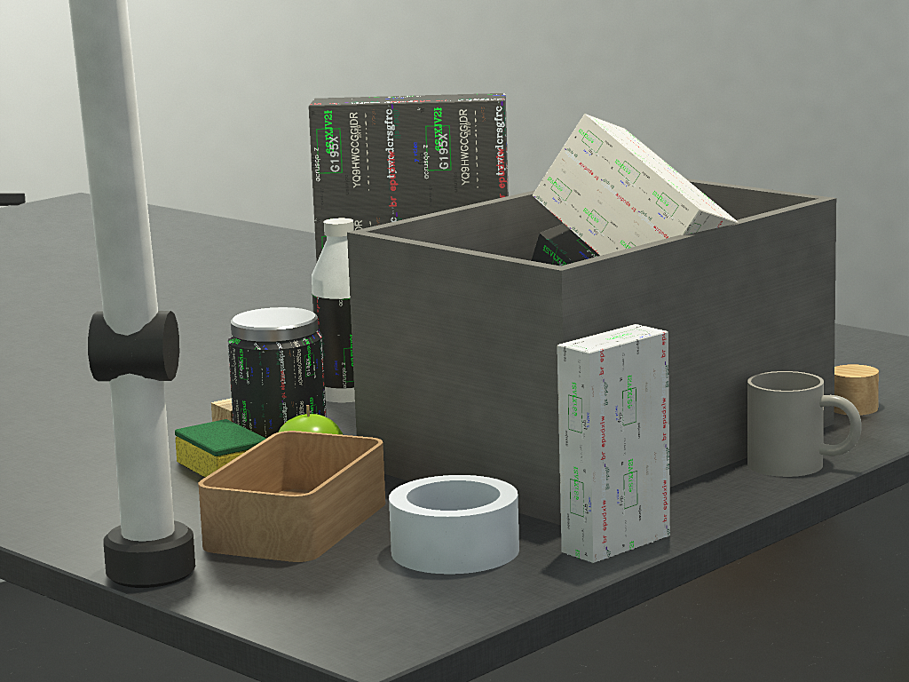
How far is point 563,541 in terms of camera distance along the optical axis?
5.660 ft

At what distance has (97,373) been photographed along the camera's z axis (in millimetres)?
1655

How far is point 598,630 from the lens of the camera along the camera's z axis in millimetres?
3924

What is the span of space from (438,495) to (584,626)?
19.0 cm

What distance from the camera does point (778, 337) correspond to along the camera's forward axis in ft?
6.435

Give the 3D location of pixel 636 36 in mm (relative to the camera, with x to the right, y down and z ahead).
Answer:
(420, -704, 4947)

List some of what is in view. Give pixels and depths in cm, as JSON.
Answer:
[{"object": "box", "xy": [621, 191], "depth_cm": 189.9}, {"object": "cylinder", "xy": [857, 387], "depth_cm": 206.6}]

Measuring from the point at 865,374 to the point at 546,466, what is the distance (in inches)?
17.04

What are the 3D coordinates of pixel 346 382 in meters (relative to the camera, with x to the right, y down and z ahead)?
(-0.110, 0.042, 2.171)

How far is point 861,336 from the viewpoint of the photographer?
2363 millimetres

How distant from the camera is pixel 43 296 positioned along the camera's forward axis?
269.0 cm

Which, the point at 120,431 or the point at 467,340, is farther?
the point at 467,340

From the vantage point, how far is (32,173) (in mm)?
4144

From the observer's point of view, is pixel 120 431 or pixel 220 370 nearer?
pixel 120 431

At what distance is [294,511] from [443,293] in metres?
0.246

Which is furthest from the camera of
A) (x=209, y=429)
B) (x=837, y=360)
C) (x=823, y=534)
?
(x=823, y=534)

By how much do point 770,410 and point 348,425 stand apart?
1.435 ft

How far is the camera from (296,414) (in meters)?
1.999
